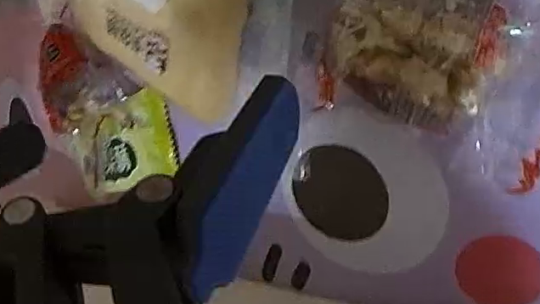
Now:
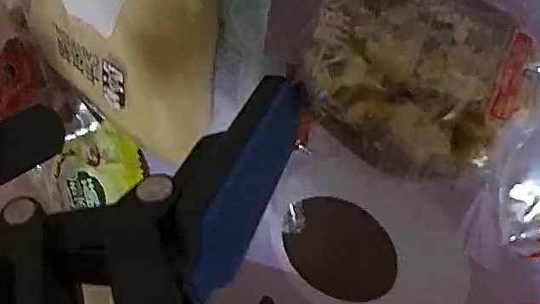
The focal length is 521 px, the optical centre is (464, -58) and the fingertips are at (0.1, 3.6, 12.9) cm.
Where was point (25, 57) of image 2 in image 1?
[69, 39]
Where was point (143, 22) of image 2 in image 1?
out of view
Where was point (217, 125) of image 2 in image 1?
[237, 98]
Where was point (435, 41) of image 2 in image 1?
[433, 10]
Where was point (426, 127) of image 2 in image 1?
[428, 74]
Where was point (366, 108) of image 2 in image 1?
[382, 63]
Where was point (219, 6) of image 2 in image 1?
out of view
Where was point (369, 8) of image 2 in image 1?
out of view
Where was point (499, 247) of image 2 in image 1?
[476, 183]
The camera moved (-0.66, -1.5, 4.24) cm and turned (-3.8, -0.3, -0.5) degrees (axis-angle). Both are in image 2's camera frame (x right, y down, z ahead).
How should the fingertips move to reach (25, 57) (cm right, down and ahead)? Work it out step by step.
In image 1: (69, 39)
Lens distortion: too large to triangulate
Estimated depth ≈ 14.8 cm
Right of the camera ≈ -17.4 cm
Down from the camera ≈ 4.5 cm
Offset = (right, down, depth) - fingertips = (-17.4, 4.5, 14.8) - (0.1, 3.6, 12.9) = (-17.5, 0.9, 1.9) cm
Between the fingers? no
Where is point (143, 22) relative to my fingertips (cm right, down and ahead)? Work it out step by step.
In image 1: out of view, so can't triangulate
Estimated depth ≈ 12.0 cm
Right of the camera ≈ -8.7 cm
Down from the camera ≈ 2.1 cm
Offset = (right, down, depth) - fingertips = (-8.7, 2.1, 12.0) - (0.1, 3.6, 12.9) = (-8.8, -1.5, -0.9) cm
Between the fingers? no
